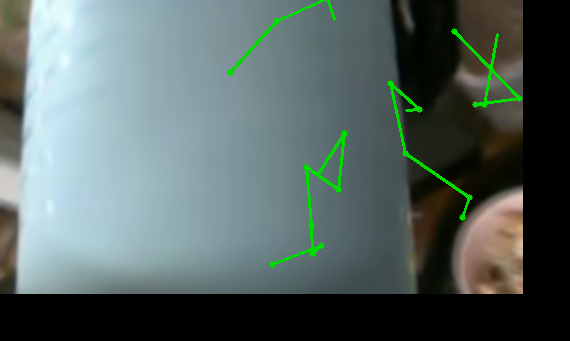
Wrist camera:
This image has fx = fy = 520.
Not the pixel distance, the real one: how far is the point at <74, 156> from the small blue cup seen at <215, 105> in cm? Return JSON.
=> {"estimate_cm": 2.3}
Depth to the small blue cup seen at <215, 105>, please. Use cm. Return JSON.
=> {"estimate_cm": 7.3}
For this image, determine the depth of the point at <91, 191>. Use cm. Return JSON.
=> {"estimate_cm": 7.3}
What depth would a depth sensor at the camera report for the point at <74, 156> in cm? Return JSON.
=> {"estimate_cm": 7.6}
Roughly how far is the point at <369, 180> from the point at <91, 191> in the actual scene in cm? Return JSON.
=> {"estimate_cm": 4.1}
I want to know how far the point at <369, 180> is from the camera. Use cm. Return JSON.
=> {"estimate_cm": 8.1}
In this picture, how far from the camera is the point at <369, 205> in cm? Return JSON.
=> {"estimate_cm": 8.0}
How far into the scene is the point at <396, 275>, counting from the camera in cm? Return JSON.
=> {"estimate_cm": 8.3}
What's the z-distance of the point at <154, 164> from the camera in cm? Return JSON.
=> {"estimate_cm": 7.2}
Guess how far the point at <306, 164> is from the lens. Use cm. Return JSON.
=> {"estimate_cm": 7.5}
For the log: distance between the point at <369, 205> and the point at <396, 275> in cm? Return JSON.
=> {"estimate_cm": 1.2}
